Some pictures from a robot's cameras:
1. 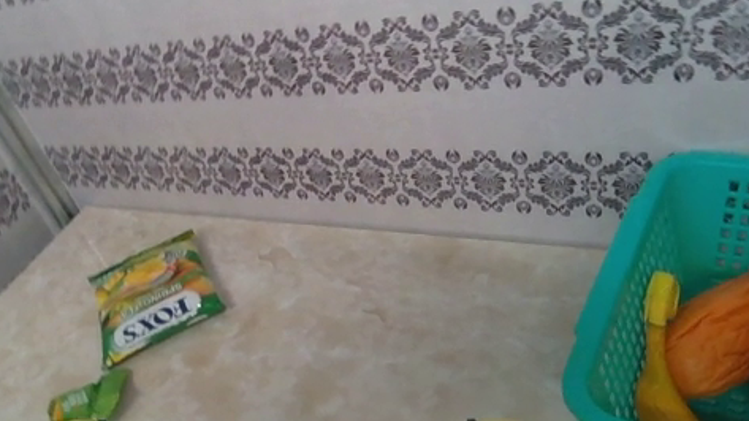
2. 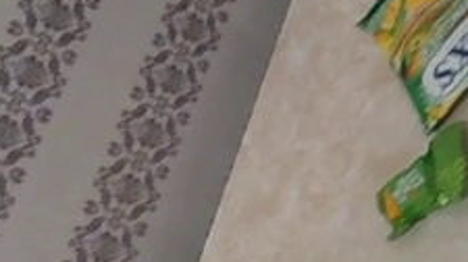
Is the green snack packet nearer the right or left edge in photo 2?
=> Right.
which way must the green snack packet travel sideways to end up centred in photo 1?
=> Right.
